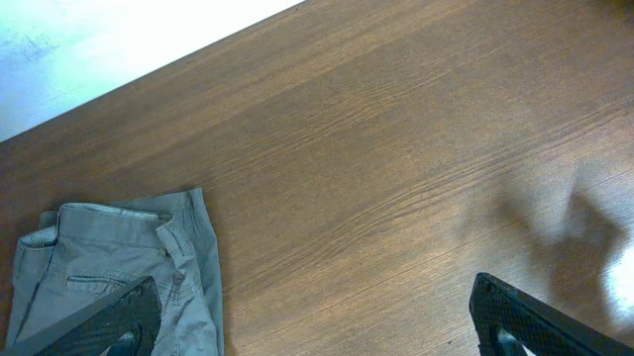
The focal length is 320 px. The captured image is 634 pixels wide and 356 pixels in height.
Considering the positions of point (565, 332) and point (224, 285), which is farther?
point (224, 285)

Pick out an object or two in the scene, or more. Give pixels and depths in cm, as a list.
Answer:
- shorts [118, 262]: 45.3 cm

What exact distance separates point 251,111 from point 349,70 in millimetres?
176

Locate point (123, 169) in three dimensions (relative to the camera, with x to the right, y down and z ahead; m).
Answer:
(-0.323, -0.015, 0.529)

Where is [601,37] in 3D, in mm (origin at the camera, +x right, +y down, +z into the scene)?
(451, -225, 506)

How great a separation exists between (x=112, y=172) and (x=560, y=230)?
2.274ft

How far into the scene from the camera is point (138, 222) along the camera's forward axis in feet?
1.520

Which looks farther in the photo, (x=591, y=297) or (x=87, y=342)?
(x=591, y=297)

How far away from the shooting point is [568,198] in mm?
458

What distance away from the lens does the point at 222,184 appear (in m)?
0.508

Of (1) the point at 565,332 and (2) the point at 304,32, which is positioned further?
(2) the point at 304,32

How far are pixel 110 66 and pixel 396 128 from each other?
47.5cm

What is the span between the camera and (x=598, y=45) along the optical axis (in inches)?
19.81

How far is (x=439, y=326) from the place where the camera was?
1.432 ft

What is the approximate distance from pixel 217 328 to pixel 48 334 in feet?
1.425

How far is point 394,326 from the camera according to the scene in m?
0.441

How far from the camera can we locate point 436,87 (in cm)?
51.2

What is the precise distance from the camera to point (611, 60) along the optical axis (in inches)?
19.53
